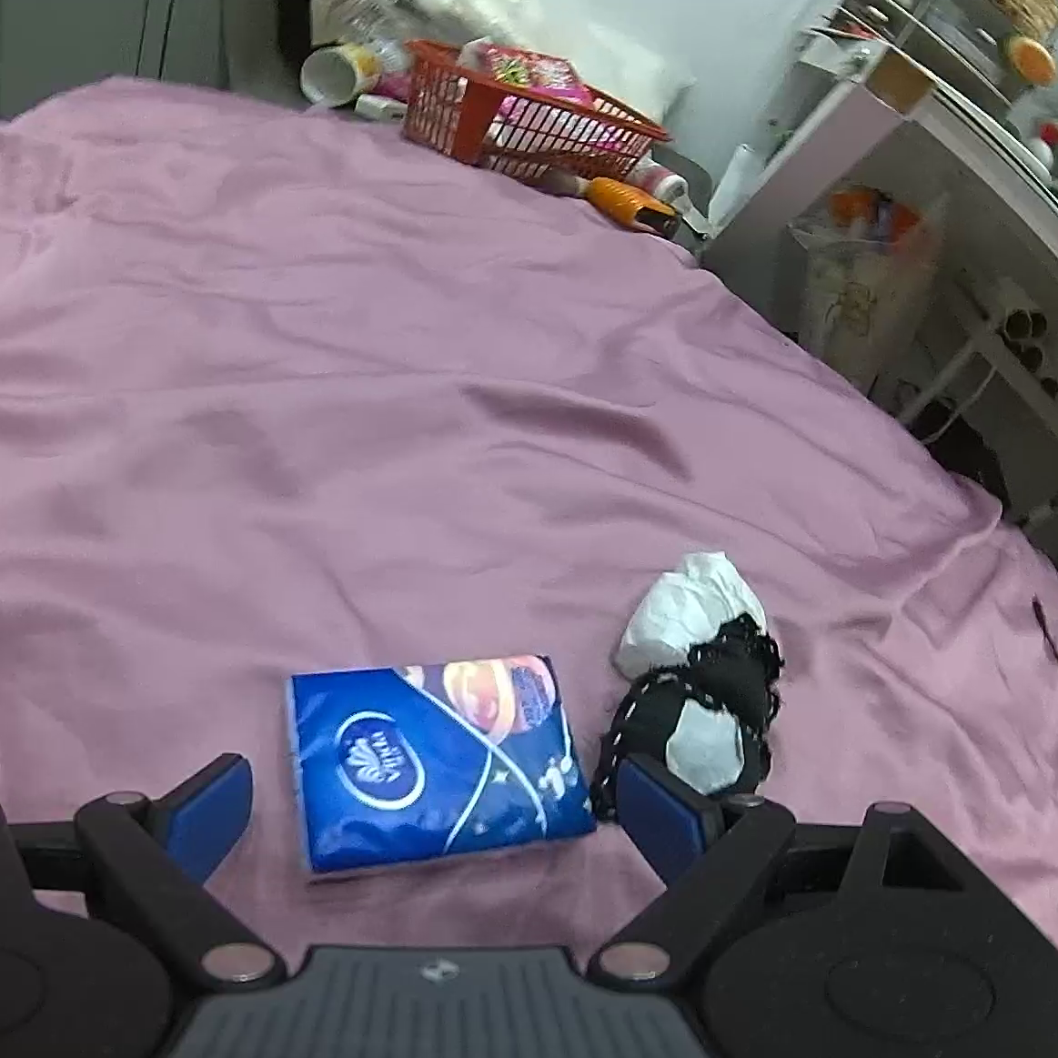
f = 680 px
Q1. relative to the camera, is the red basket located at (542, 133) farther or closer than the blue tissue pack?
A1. farther

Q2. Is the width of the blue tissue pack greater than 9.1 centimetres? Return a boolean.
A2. false

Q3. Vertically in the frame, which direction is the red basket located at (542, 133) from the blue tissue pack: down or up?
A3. up

